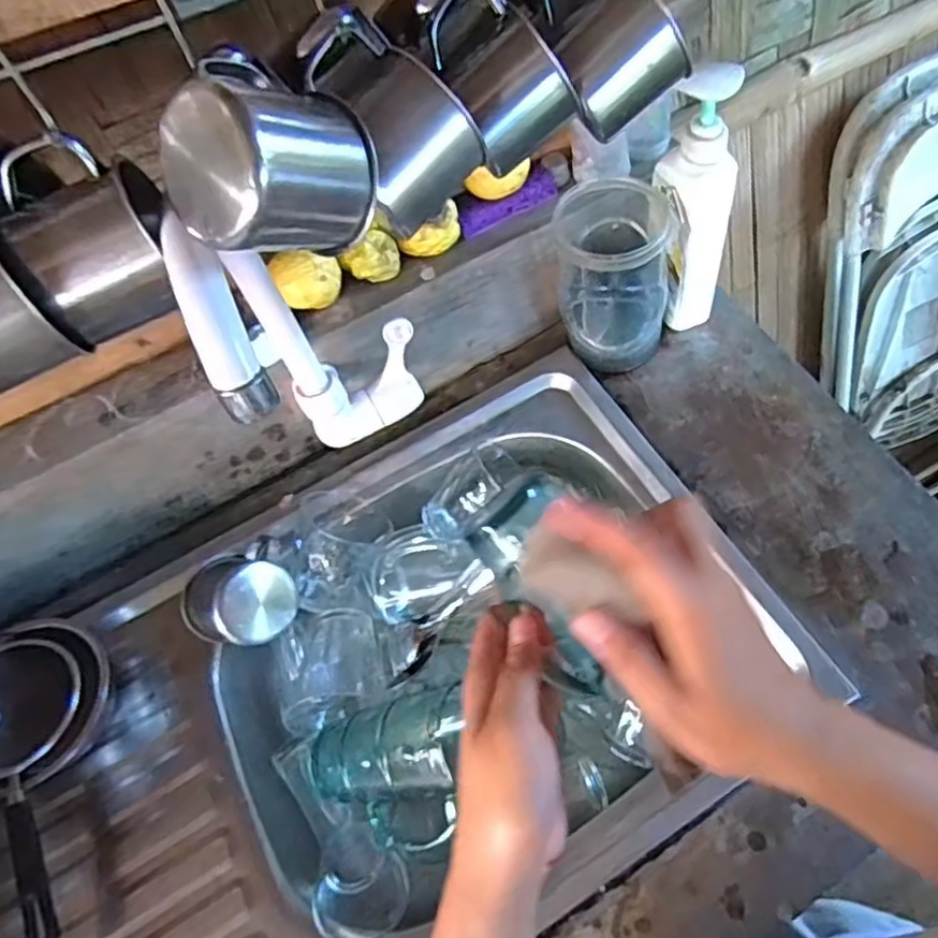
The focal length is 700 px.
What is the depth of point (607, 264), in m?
0.589
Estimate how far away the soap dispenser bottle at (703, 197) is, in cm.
60.4
